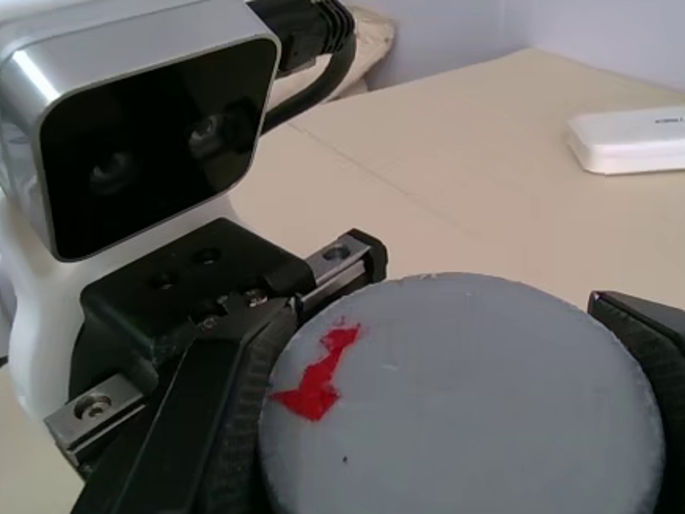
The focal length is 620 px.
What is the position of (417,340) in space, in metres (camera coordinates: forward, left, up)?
(0.082, -0.010, -0.011)

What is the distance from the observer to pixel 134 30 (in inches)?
3.59

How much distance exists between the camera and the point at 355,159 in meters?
0.588

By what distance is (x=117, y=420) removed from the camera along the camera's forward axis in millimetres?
115

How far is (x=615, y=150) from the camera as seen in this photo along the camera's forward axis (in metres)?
0.502

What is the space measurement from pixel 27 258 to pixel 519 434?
0.096 metres

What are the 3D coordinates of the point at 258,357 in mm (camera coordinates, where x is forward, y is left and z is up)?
(80, 10, -13)

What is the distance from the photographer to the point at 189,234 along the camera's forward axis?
13.6 centimetres

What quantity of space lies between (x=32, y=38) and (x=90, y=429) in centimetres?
6.4

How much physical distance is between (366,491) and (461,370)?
0.064 ft

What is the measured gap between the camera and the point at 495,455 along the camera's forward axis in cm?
6.7

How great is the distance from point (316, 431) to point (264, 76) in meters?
0.064

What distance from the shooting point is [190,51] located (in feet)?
0.306

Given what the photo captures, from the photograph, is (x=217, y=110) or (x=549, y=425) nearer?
(x=549, y=425)

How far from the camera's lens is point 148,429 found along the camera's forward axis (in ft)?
0.219

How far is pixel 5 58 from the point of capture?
3.34 inches

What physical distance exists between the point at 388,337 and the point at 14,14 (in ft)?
0.214

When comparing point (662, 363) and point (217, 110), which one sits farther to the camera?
point (217, 110)

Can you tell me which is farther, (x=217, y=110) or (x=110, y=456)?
(x=217, y=110)

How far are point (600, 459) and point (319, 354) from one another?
0.119 ft

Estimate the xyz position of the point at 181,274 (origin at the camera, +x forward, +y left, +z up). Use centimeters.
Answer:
(12.7, 3.2, -0.3)
